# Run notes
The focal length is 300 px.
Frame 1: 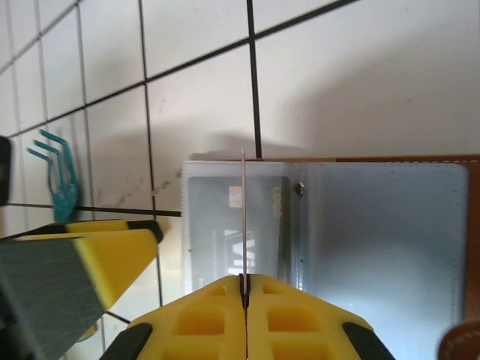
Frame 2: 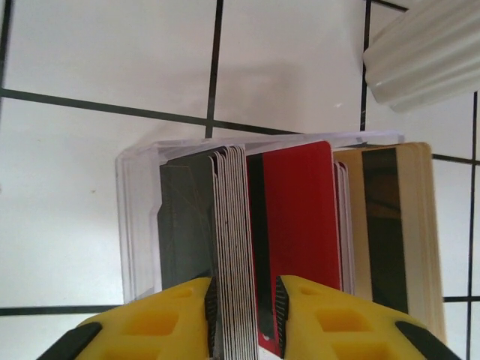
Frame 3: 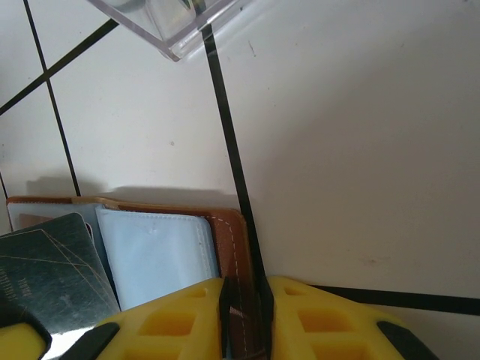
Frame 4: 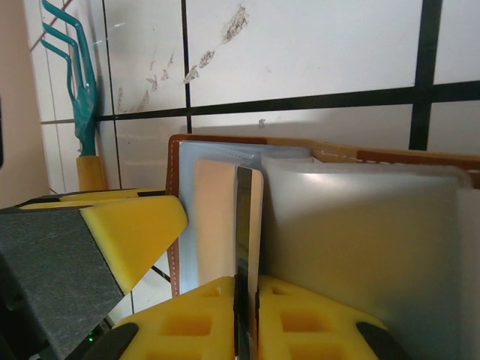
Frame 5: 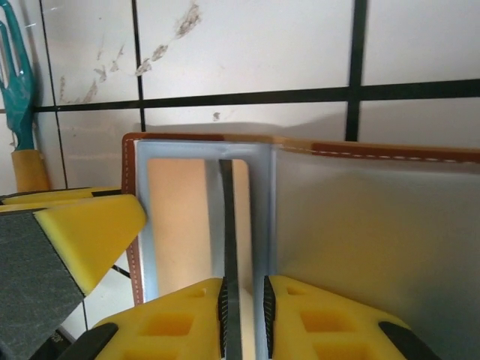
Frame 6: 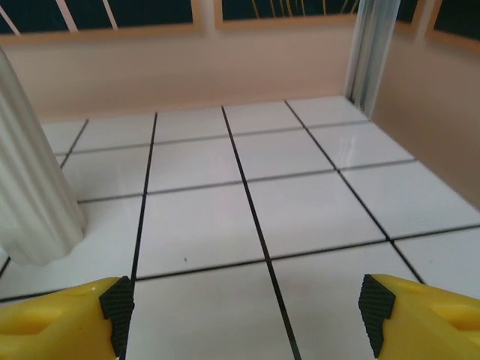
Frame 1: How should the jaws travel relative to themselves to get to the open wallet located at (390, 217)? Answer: It needs 2.3 inches right, 0.3 inches up and 1.2 inches forward.
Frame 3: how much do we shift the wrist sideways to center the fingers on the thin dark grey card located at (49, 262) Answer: Approximately 3.4 inches left.
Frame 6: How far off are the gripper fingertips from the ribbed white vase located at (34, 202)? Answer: The fingertips are 7.0 inches from the ribbed white vase located at (34, 202).
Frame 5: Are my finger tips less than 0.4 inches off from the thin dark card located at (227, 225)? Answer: nope
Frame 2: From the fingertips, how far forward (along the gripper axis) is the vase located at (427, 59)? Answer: About 3.9 inches along the axis.
